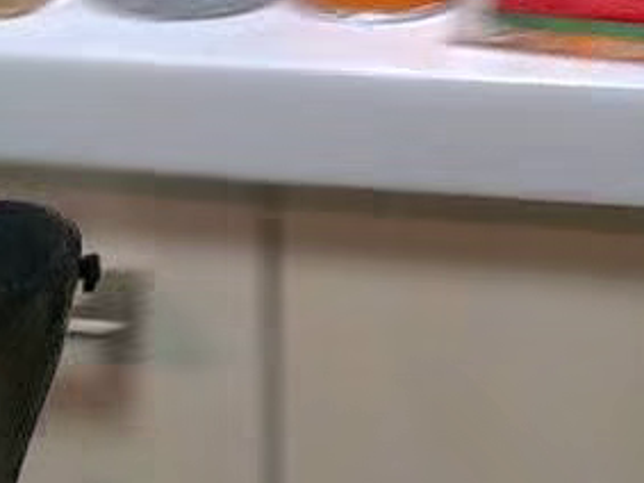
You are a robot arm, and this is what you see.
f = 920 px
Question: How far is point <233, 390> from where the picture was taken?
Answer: 311mm

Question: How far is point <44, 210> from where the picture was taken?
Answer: 97mm

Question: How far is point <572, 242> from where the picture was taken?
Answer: 263mm

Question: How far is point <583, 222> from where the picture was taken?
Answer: 259mm

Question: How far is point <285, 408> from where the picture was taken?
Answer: 312mm

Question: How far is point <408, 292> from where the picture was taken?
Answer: 281mm

